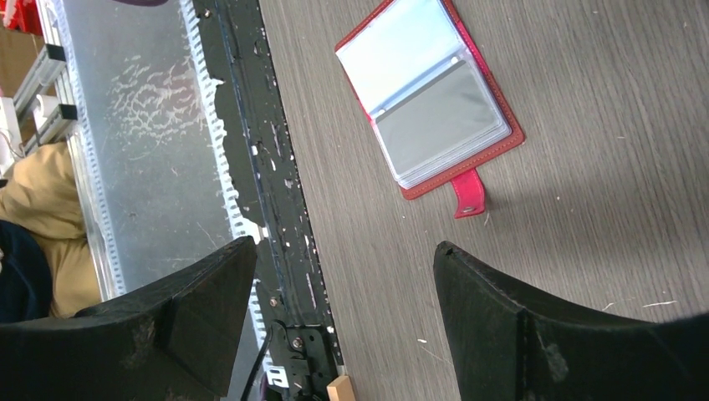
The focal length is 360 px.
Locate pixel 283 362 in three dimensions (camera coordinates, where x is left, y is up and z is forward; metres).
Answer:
(0.077, -0.182, 0.414)

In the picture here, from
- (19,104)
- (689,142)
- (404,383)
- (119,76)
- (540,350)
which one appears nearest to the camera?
(540,350)

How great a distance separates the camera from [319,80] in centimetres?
35.2

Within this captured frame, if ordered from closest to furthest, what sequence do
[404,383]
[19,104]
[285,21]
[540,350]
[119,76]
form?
[540,350], [404,383], [285,21], [119,76], [19,104]

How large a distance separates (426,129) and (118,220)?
0.585m

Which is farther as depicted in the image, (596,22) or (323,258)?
(323,258)

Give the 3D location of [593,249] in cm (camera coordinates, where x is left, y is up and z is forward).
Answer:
(-16.2, -3.0, 23.8)

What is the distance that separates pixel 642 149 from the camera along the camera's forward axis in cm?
21.8

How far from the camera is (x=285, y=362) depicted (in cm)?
41.0

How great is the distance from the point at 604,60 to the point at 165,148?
0.513 m

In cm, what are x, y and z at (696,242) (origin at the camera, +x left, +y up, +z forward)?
(-20.2, -2.2, 20.9)

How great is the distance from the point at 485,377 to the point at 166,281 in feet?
0.296

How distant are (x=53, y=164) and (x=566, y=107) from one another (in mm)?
891

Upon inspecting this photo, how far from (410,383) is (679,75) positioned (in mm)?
299

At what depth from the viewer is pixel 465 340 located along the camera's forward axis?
11.1 centimetres

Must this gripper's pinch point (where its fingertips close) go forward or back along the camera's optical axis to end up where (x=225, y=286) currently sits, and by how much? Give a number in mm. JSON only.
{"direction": "back", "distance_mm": 33}

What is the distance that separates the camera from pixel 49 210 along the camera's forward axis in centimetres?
76.5

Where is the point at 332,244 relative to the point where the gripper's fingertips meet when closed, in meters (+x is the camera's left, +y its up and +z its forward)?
(0.015, -0.022, 0.216)

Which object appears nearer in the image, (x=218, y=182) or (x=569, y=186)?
(x=569, y=186)

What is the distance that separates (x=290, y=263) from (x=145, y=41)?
396mm

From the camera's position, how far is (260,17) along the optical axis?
38.7cm

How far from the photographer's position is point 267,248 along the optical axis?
0.416 metres

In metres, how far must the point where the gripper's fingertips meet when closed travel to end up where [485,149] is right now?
0.166

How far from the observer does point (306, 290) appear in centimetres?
39.2

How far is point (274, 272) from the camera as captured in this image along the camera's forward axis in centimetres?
41.3

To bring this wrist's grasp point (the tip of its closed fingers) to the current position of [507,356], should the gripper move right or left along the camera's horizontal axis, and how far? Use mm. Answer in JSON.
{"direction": "right", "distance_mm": 39}
